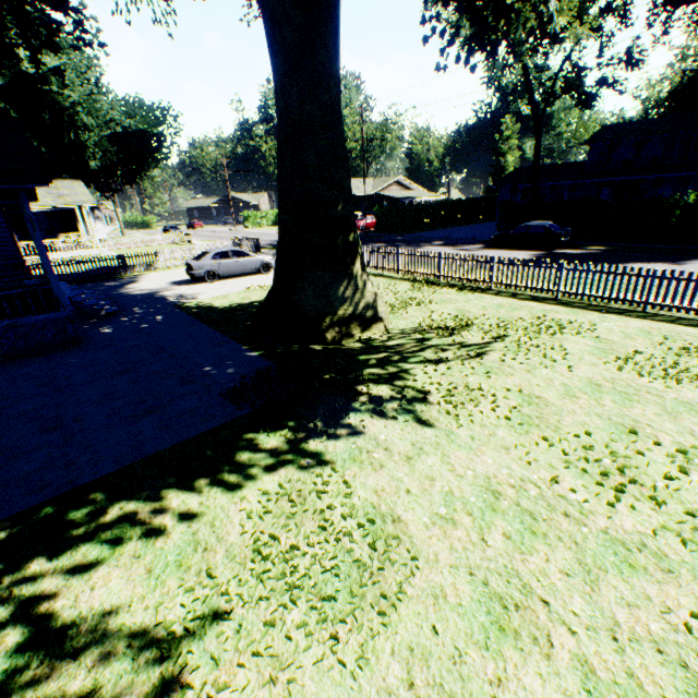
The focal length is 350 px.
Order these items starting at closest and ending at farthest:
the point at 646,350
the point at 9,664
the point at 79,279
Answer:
the point at 9,664 → the point at 646,350 → the point at 79,279

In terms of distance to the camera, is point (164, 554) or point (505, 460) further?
point (505, 460)

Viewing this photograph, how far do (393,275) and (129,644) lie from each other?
16.6 m

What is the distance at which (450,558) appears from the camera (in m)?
3.77

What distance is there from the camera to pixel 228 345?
32.8 feet

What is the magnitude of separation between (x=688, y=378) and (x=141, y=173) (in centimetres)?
4744

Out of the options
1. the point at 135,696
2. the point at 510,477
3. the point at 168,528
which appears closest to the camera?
the point at 135,696

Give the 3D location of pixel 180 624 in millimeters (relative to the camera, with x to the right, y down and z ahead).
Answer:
(-1587, 2594, 3287)

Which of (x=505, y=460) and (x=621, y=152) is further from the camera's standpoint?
(x=621, y=152)

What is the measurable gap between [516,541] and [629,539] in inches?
48.7

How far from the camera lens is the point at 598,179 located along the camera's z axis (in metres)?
35.1

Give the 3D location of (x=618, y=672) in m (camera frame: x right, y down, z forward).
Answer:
(2.18, 2.61, 2.81)

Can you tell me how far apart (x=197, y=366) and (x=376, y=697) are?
7.55 meters

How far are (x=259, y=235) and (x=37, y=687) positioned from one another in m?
49.7

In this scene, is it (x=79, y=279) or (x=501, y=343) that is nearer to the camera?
(x=501, y=343)

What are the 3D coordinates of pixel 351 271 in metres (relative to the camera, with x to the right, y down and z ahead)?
(0.07, -2.13, 9.55)

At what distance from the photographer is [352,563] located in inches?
149

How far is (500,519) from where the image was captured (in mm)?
4188

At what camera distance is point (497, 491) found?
459cm

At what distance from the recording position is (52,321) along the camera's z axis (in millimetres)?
10211

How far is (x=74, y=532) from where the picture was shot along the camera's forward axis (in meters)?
4.34

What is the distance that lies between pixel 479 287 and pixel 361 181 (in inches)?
1787

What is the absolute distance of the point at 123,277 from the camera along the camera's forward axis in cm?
2169
